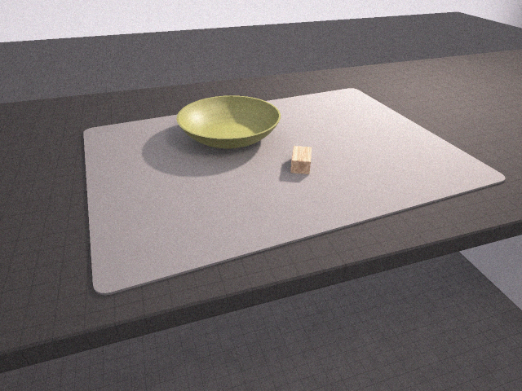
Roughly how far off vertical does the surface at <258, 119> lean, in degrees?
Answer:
51
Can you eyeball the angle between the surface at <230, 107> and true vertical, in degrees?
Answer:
41
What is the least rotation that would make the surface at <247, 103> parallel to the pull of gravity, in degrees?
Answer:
32
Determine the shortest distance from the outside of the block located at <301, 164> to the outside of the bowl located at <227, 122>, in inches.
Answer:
1.6
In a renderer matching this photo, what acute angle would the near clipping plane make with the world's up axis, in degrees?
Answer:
36
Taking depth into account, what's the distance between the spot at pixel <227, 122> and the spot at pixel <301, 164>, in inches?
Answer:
7.3
